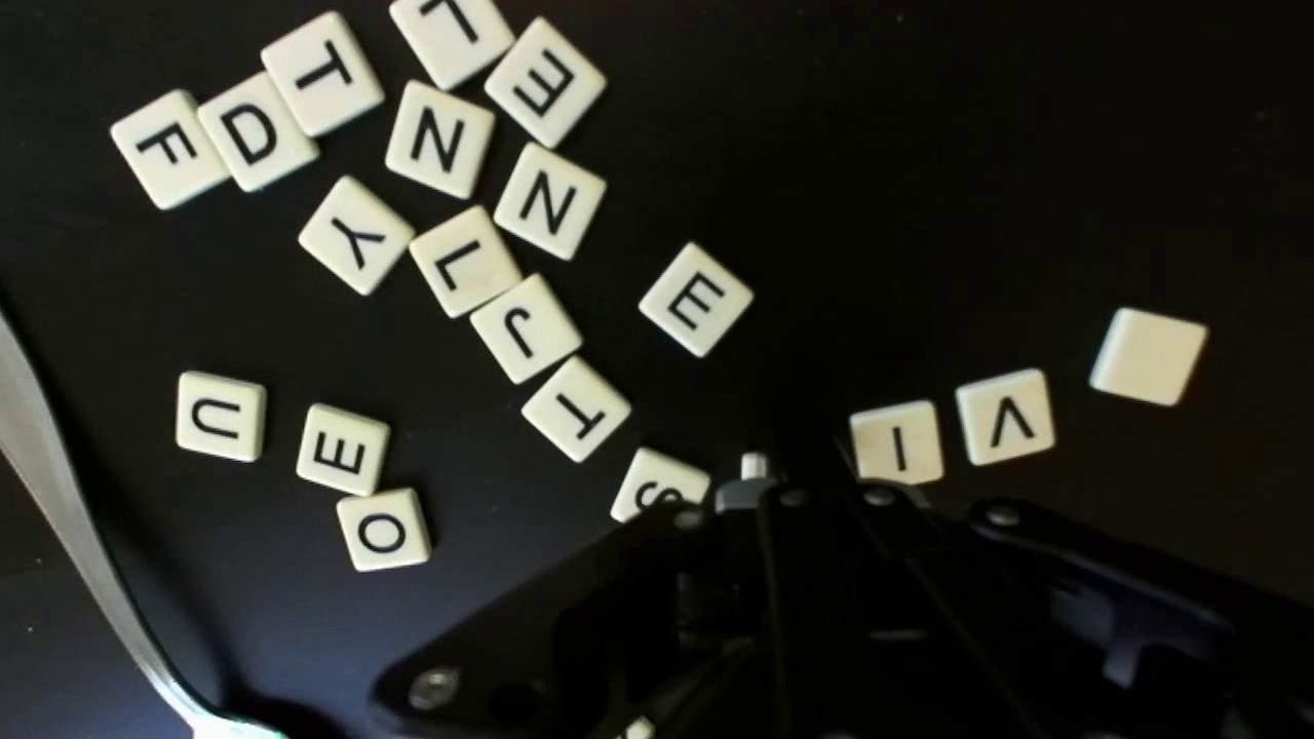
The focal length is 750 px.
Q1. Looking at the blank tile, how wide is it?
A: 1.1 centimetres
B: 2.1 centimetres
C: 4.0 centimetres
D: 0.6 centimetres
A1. B

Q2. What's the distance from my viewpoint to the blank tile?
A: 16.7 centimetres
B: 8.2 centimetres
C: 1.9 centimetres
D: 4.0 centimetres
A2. A

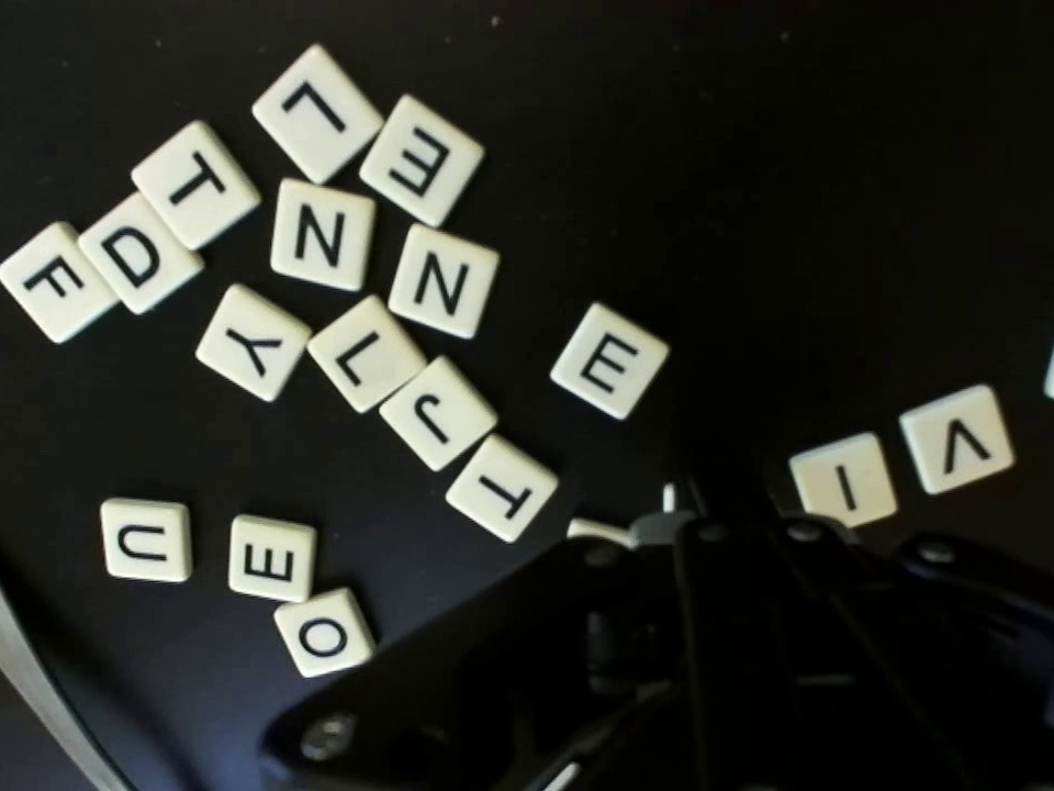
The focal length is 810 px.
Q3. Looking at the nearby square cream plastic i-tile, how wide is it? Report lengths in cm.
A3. 2.0 centimetres

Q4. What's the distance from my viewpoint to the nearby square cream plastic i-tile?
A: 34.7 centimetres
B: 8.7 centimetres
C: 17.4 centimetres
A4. C

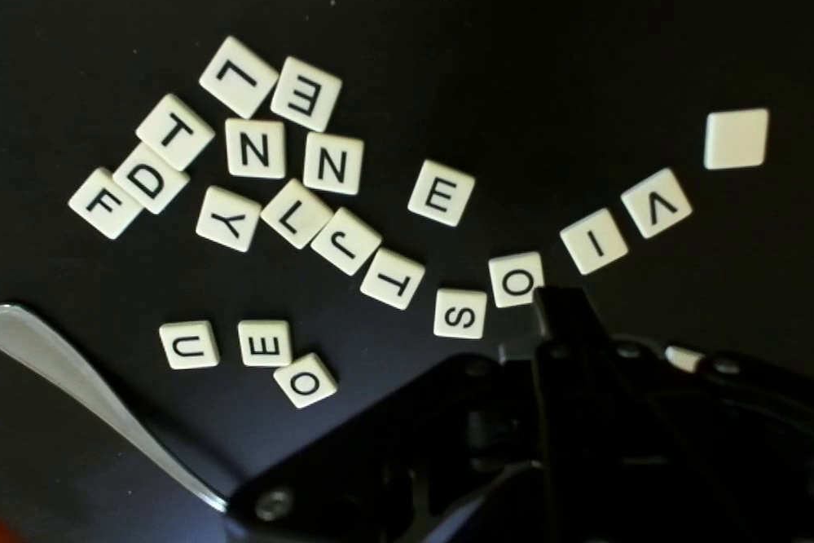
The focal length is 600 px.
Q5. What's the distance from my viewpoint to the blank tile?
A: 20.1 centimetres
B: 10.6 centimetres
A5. A

